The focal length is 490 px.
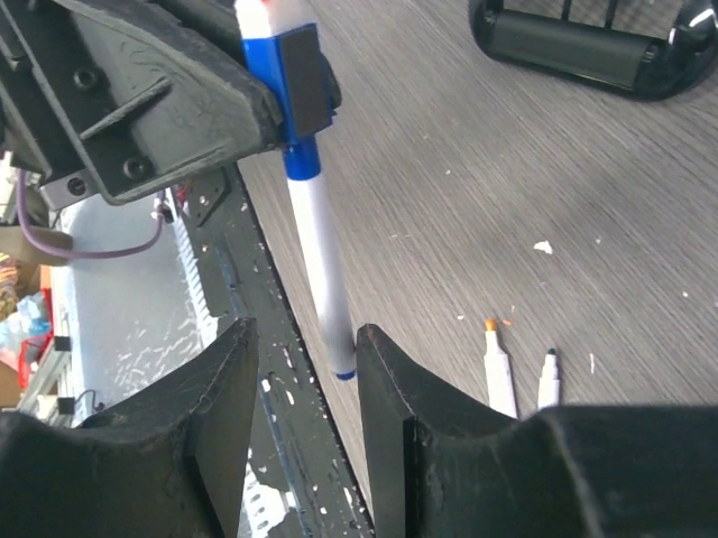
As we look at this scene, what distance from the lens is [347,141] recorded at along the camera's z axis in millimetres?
392

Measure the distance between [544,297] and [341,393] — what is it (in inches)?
6.35

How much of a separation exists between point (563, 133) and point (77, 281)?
0.812 meters

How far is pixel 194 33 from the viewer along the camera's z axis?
11.3 cm

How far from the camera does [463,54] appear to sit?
1.073 feet

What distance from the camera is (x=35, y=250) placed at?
807 millimetres

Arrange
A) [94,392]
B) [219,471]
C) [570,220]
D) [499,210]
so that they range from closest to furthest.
[219,471]
[570,220]
[499,210]
[94,392]

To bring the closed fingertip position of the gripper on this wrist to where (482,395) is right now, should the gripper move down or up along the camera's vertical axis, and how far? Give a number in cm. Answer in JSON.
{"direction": "down", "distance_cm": 5.2}

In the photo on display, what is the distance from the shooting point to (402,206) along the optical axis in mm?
344

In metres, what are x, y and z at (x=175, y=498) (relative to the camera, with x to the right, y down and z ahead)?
(-0.023, 0.029, 0.058)

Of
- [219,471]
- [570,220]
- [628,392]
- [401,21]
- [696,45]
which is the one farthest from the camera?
[401,21]

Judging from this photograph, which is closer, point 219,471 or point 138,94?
point 219,471

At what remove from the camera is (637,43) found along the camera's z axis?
23.2cm

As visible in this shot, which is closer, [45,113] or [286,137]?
[286,137]

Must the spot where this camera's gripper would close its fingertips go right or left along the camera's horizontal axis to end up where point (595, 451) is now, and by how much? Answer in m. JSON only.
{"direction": "right", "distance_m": 0.033}

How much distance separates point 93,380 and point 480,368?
0.628 meters

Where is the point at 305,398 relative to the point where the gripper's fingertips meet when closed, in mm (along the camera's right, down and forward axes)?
(-26, 83, 232)

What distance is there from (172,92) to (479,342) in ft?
0.741

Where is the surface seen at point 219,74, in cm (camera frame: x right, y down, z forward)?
(-3.0, -4.2, 10.3)

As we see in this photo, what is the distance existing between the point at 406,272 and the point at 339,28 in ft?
0.761

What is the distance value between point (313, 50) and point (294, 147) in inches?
0.81

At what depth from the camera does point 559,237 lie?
0.268 m

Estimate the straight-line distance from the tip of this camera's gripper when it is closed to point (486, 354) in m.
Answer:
0.158

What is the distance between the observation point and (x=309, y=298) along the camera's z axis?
1.297ft

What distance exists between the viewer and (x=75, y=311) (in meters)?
0.793

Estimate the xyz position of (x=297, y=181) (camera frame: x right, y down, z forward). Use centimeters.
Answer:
(-1.5, -2.1, 11.4)

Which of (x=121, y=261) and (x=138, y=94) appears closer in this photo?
(x=138, y=94)
